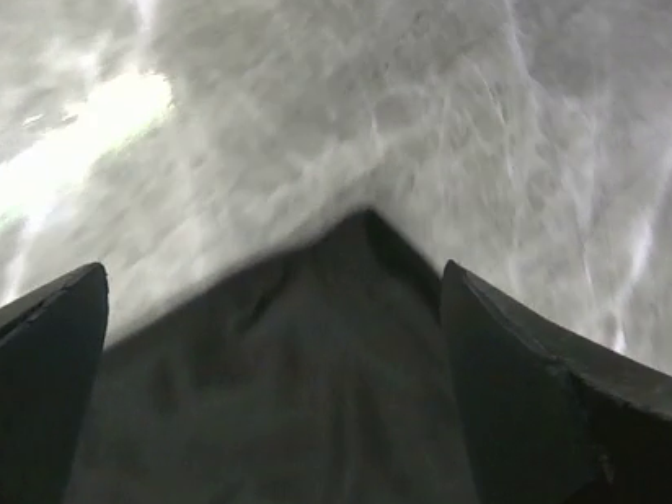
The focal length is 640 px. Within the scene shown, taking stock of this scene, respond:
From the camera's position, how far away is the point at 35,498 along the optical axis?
109 millimetres

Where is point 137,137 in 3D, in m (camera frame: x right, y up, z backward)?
(-0.063, 0.036, -0.199)

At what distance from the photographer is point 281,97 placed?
0.195m

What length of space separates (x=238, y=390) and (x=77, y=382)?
11.0 centimetres

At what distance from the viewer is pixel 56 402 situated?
117mm

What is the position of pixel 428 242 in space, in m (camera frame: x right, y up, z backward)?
(0.030, 0.004, -0.214)

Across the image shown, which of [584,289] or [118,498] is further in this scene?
[118,498]

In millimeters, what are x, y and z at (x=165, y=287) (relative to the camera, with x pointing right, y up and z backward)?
(-59, -12, -218)

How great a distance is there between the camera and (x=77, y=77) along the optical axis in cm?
19.1

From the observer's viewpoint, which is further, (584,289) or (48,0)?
(584,289)

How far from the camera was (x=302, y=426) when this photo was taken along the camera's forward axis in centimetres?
24.0

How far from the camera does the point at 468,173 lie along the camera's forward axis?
20.6 cm

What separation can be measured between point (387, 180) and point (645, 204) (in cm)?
8.4

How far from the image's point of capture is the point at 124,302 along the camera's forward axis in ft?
0.722

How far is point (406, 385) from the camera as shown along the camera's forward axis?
0.769 ft

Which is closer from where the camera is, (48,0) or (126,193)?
(48,0)

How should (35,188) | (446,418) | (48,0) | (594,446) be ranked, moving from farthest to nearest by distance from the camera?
1. (446,418)
2. (35,188)
3. (48,0)
4. (594,446)

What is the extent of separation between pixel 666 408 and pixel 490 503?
51 mm

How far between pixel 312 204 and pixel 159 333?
2.83 inches

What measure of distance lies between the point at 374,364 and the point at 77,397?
12.2 cm

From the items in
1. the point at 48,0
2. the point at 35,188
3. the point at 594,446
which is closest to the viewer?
the point at 594,446

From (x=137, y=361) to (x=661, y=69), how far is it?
0.197 m

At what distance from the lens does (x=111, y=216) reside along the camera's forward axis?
20.8 cm
